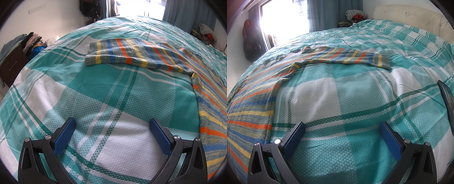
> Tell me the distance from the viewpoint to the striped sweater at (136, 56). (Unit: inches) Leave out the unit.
5.9
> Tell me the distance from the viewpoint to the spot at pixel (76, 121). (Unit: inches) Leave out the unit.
3.8
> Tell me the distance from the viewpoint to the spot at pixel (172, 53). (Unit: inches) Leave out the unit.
6.5
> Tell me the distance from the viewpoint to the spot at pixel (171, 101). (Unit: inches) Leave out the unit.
4.0
